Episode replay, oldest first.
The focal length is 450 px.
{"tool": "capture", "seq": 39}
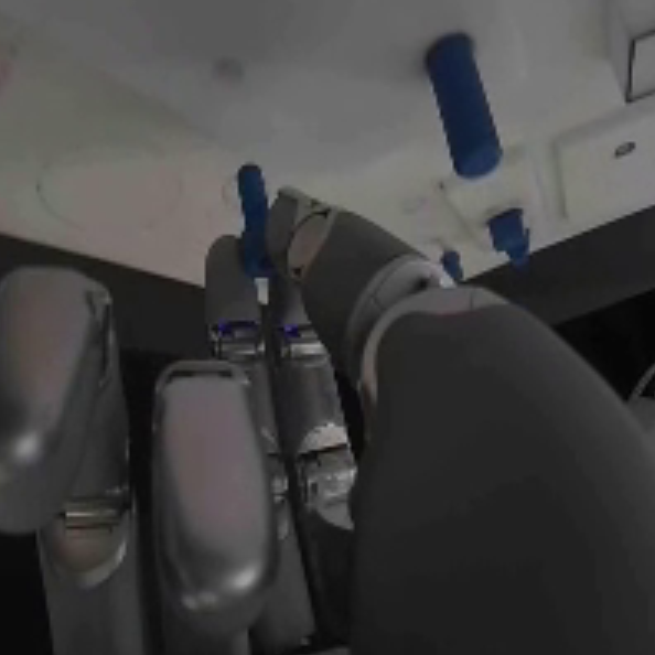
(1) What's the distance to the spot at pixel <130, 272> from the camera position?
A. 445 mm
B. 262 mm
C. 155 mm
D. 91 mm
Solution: B
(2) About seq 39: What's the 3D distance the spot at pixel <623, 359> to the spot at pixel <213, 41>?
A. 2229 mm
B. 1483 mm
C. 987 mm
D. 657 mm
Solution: B
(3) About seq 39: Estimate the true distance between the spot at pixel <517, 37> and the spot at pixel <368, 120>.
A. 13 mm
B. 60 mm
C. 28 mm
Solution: B
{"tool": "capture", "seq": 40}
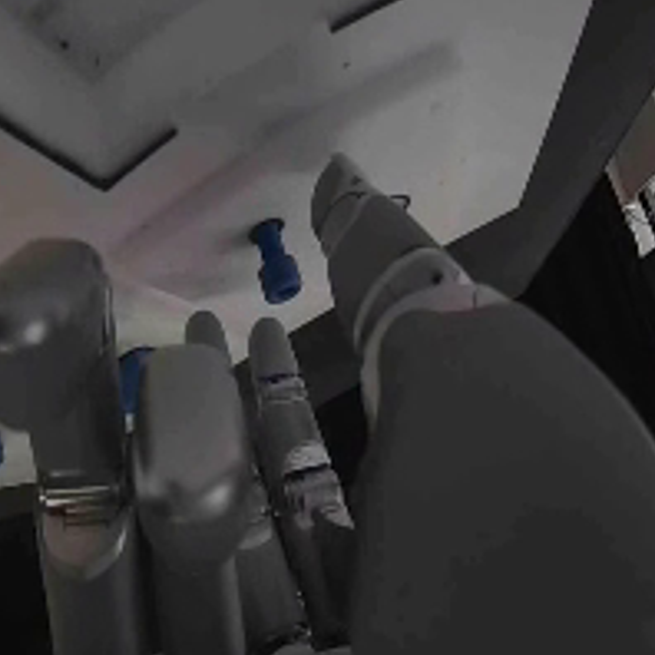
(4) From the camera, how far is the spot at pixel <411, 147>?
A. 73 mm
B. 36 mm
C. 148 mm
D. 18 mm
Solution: C
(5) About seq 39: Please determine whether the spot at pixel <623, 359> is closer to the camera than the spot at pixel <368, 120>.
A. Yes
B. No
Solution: B
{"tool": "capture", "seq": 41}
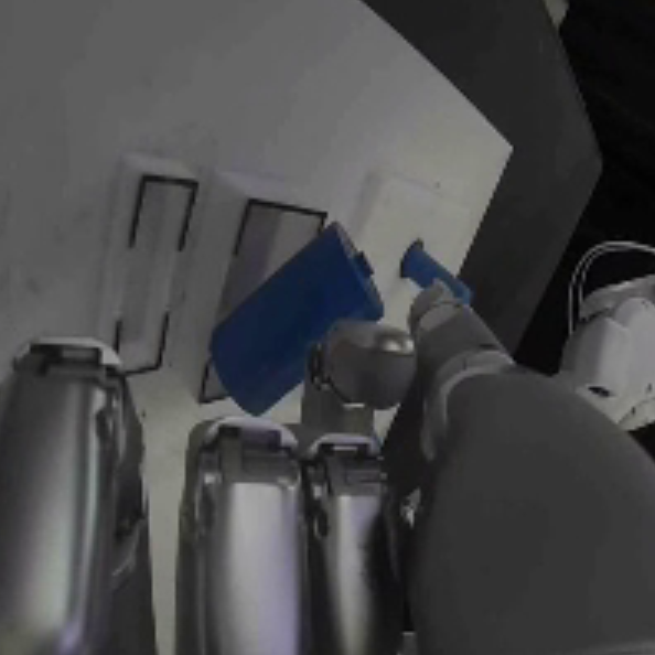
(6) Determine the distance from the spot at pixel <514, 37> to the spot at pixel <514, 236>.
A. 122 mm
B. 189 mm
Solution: B
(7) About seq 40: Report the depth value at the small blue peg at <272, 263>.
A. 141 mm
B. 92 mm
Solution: A
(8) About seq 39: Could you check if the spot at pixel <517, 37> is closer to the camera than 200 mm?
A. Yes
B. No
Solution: A
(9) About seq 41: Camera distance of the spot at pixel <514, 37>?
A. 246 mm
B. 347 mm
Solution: A
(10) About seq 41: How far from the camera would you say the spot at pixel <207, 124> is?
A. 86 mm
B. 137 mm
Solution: B
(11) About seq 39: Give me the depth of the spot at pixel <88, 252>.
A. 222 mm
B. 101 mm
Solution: A
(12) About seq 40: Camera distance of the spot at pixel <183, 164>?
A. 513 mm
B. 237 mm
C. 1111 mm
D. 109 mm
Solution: D
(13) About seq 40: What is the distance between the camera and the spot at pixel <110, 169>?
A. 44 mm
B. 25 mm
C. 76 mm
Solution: C
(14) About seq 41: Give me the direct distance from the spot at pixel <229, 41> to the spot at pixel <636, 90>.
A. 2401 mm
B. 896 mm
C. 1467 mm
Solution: C
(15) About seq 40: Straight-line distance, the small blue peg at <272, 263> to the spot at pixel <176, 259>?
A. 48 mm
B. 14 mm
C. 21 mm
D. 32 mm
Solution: D
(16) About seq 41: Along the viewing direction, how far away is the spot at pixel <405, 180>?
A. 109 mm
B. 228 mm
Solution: B
